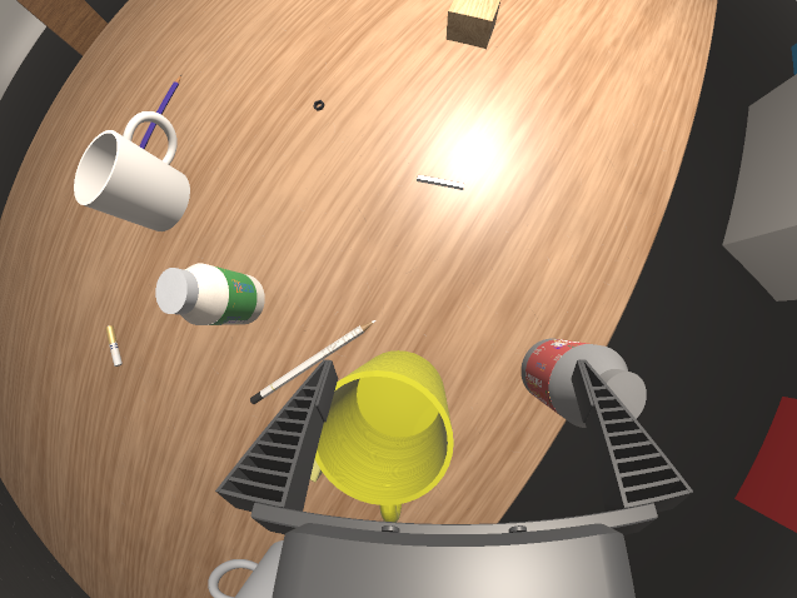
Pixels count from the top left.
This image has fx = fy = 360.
> How far left/right must the TCP travel to sit in line with the mug at (x=133, y=178) (inches)? Return JSON. Positive means right.
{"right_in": -10.3}
> Checking alignment with the bottle at (x=557, y=368): does the arm go left or right? Return JSON.
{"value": "right"}
> What distance is the driver bit at (x=441, y=182) from the robot's fingertips (inches)? Return JSON.
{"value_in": 7.6}
